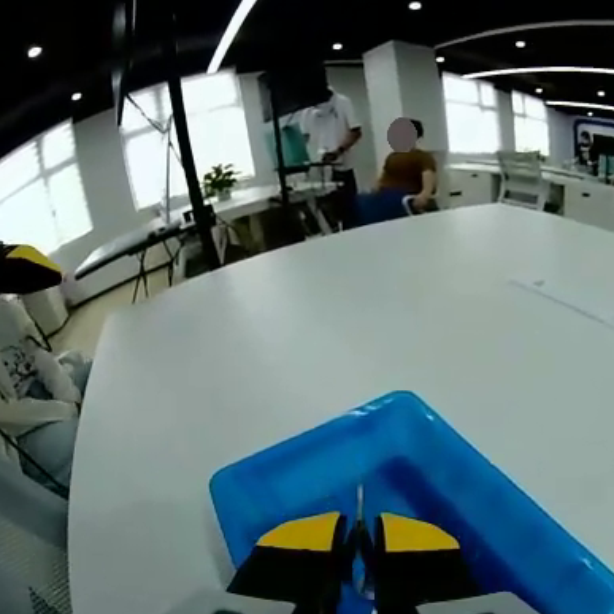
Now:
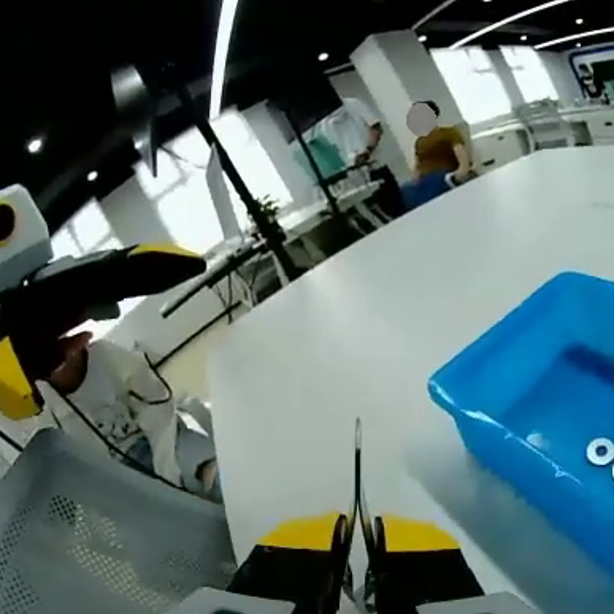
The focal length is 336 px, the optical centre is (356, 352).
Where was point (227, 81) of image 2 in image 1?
[236, 43]
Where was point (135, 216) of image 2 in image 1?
[100, 148]
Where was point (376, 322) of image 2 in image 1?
[243, 357]
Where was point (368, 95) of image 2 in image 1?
[364, 97]
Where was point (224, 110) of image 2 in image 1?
[222, 68]
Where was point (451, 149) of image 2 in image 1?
[419, 173]
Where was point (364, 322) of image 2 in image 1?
[233, 353]
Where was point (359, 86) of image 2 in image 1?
[358, 86]
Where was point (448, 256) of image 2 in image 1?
[343, 301]
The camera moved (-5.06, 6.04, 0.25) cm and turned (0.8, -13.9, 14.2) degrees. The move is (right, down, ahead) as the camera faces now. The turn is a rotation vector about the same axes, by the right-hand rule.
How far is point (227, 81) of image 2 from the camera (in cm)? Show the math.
Match in image 1: (236, 43)
Lens distortion: too large to triangulate
Depth by eye ≈ 280.0 cm
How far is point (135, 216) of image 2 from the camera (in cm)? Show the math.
Match in image 1: (100, 148)
Lens distortion: too large to triangulate
Depth by eye ≈ 339.9 cm
